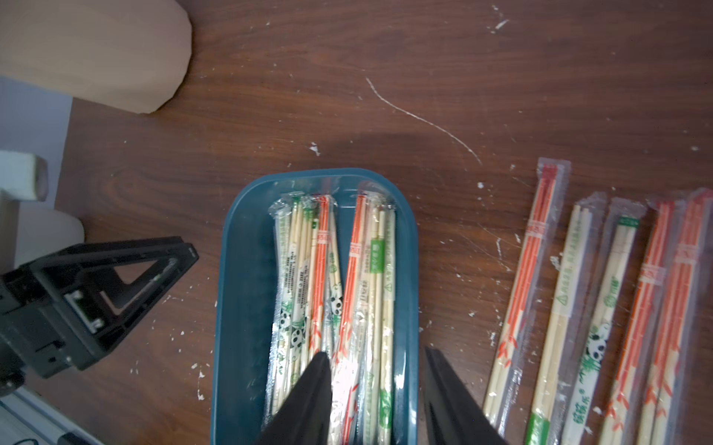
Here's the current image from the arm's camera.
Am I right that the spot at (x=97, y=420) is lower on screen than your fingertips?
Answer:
yes
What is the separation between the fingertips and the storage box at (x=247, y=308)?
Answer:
18.8cm
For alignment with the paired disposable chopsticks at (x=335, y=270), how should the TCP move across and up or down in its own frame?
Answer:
left: 3.3cm; down: 6.0cm
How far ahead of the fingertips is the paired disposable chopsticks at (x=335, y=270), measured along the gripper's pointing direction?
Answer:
14.1cm
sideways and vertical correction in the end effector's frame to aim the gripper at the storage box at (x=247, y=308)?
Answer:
left: 11.7cm; down: 8.7cm
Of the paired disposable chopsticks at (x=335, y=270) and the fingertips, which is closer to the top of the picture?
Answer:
the paired disposable chopsticks at (x=335, y=270)
